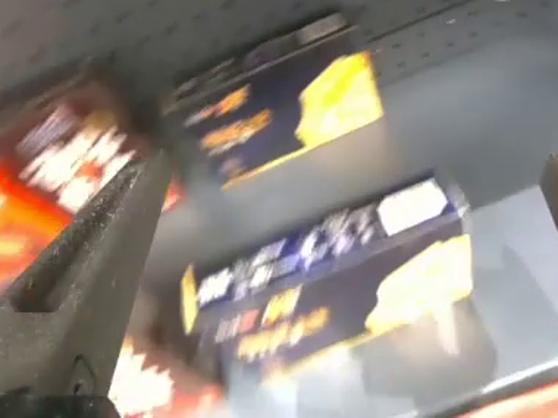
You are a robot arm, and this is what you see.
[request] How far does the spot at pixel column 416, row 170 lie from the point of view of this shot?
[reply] 38.6 centimetres
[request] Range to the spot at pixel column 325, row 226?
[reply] 26.9 centimetres
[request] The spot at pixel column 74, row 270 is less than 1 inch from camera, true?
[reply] no
